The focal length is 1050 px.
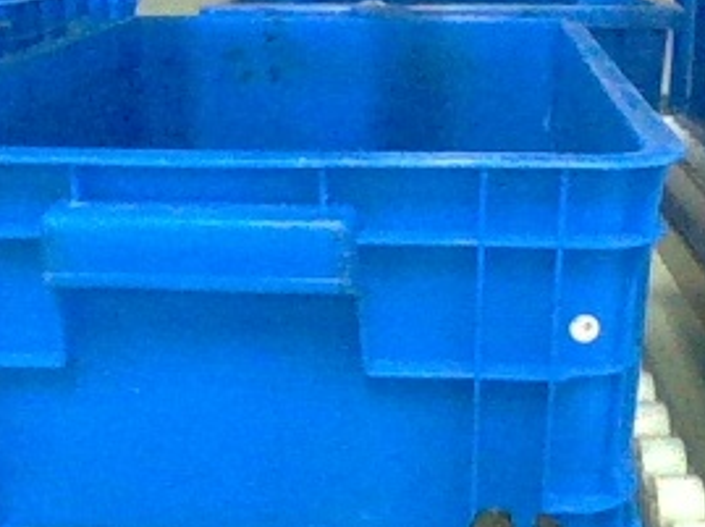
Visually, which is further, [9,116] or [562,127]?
[562,127]

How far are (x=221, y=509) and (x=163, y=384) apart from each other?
0.06 meters

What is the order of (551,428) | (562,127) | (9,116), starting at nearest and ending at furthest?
(551,428) < (9,116) < (562,127)

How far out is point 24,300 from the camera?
1.222ft

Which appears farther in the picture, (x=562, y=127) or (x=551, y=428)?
(x=562, y=127)

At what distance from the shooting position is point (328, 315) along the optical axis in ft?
1.19

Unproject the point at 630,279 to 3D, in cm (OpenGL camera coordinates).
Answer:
(9.6, -0.6, -35.6)

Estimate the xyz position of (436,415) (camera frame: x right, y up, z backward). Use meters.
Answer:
(0.030, -0.055, -0.374)

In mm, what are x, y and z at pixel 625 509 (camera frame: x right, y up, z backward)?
(103, -93, -385)

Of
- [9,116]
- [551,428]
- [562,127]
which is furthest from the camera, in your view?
[562,127]

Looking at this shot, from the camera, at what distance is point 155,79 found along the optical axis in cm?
76.0

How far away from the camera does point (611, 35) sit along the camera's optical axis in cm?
77.7

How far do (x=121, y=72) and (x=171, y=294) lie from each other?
0.39 m

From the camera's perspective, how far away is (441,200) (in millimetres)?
344

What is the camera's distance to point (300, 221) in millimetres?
337

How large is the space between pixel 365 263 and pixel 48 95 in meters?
0.32

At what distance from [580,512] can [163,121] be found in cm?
48.7

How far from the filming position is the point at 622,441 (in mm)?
379

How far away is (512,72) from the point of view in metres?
0.74

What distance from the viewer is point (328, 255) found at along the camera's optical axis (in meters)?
0.34

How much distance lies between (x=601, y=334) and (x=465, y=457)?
0.222 ft

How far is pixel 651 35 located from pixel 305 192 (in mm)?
506
